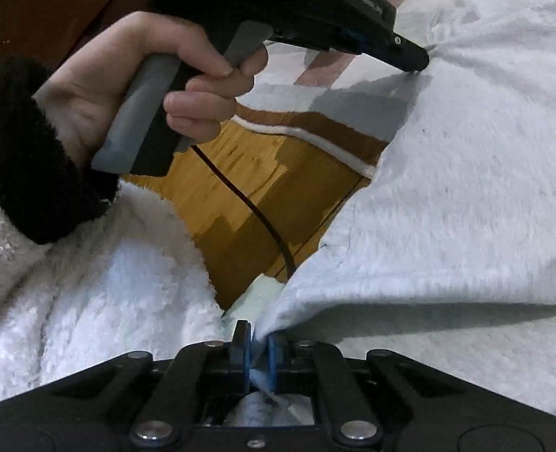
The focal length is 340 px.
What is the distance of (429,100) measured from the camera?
20.8 centimetres

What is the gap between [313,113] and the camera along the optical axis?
12.04 inches

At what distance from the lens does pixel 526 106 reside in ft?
0.49

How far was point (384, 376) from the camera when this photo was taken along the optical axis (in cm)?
7.6

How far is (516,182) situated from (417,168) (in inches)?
2.34

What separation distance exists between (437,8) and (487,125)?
17.8 centimetres

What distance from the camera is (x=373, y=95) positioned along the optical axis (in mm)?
258

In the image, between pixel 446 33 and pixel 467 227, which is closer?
pixel 467 227

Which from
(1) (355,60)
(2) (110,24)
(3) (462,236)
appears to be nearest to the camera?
(3) (462,236)

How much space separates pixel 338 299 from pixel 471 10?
27.6 centimetres

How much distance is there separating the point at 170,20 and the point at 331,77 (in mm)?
207

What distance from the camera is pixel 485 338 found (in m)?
0.12

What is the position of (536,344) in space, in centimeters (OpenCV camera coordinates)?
(10.1, 4.3, 10.0)

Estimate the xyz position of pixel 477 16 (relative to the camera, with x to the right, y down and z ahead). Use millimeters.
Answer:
(167, -176, 211)

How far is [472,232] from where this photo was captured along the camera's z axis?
0.14 meters

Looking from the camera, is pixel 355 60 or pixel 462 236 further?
pixel 355 60

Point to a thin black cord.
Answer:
(254, 209)

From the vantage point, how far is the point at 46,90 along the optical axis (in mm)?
142
